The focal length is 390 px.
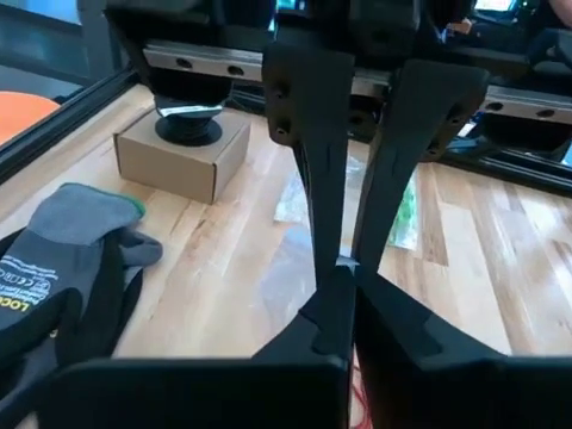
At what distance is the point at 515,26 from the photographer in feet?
6.464

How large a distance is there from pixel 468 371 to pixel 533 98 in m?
0.135

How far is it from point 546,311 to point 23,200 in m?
0.519

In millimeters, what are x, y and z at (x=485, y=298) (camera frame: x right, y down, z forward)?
(202, 85, 372)

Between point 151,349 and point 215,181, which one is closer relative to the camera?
point 151,349

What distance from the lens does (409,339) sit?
63mm

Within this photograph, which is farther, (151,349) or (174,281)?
(174,281)

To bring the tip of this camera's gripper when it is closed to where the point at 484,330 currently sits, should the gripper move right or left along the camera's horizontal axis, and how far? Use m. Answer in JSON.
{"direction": "right", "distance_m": 0.164}

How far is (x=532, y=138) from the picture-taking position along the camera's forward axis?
0.520 feet

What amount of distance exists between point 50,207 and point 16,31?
1.838 metres

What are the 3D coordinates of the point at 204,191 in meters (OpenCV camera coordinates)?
(-0.082, -0.024, 0.404)

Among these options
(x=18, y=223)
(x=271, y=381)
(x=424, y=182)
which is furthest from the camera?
(x=424, y=182)

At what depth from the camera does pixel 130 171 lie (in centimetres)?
41.2

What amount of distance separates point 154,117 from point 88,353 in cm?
25.3

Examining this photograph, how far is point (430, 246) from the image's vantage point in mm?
420

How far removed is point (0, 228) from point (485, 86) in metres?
0.383

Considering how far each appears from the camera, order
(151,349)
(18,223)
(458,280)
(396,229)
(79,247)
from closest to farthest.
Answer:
(151,349)
(79,247)
(18,223)
(458,280)
(396,229)

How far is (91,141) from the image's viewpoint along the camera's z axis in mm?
461

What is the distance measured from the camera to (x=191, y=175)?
39.6cm

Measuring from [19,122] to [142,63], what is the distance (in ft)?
1.722

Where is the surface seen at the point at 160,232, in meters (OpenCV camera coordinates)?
(-0.116, 0.017, 0.372)

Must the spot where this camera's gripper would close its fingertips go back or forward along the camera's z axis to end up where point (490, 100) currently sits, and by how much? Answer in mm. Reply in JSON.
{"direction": "forward", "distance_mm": 33}

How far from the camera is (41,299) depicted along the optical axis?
11.34 inches

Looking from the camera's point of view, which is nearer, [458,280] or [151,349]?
[151,349]

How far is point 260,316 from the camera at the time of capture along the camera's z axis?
12.52 inches

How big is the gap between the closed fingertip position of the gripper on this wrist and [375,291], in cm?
2.4

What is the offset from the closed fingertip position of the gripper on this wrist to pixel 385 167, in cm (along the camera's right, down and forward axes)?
(1.4, -3.6, 1.9)
